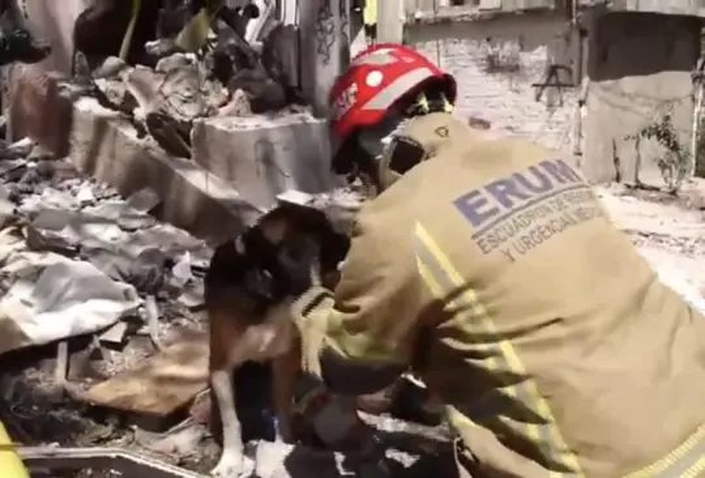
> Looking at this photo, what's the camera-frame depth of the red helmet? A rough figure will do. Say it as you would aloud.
four hundred twenty-five centimetres
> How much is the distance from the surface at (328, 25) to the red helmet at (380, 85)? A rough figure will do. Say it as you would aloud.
eighty-four centimetres
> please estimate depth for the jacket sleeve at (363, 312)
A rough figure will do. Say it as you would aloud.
three hundred ninety-two centimetres
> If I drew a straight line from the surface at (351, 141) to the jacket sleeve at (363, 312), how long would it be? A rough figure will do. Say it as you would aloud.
sixty centimetres
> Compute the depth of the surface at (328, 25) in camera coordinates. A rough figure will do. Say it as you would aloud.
five hundred three centimetres
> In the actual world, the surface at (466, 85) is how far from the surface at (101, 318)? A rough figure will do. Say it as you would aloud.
one hundred fifty-seven centimetres
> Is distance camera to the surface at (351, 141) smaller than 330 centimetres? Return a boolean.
false
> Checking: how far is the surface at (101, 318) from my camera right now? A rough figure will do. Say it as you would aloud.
four hundred ninety-one centimetres
